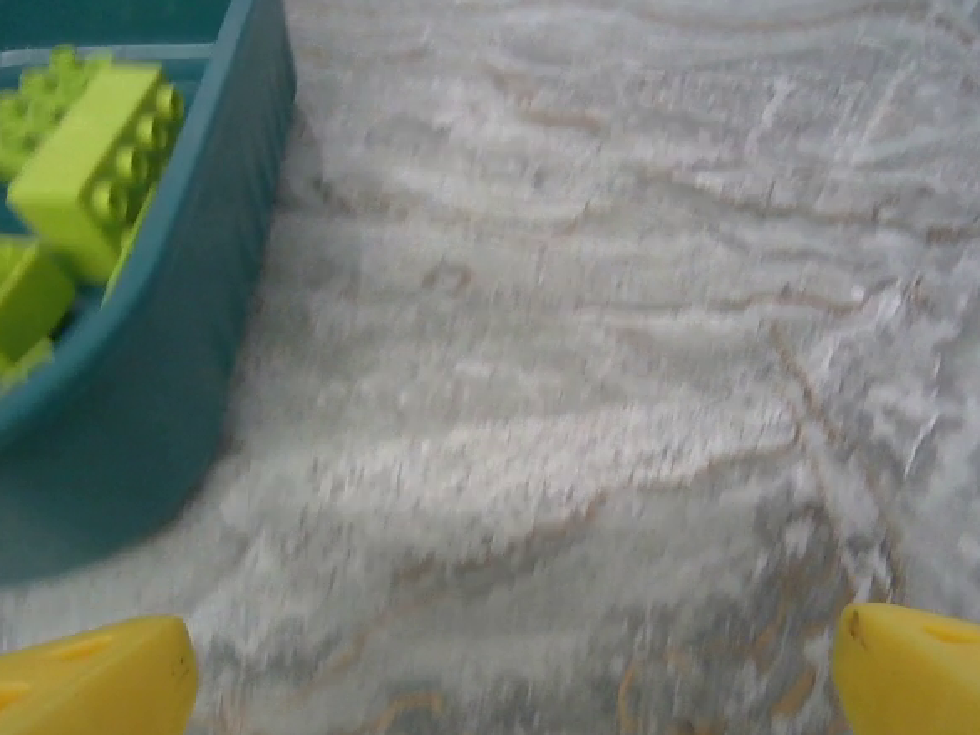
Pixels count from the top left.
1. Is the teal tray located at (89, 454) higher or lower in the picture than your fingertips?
In the picture, the teal tray located at (89, 454) appears higher than the fingertips.
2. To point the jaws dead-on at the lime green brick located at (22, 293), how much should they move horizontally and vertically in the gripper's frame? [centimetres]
The gripper should go 12.5 cm left and 2.5 cm up.
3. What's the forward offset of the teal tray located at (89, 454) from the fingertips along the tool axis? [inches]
1.2 in more.
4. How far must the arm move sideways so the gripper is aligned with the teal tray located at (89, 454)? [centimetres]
Close to 7.5 cm left.
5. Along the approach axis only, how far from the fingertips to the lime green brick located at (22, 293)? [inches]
3.7 in along the approach axis.
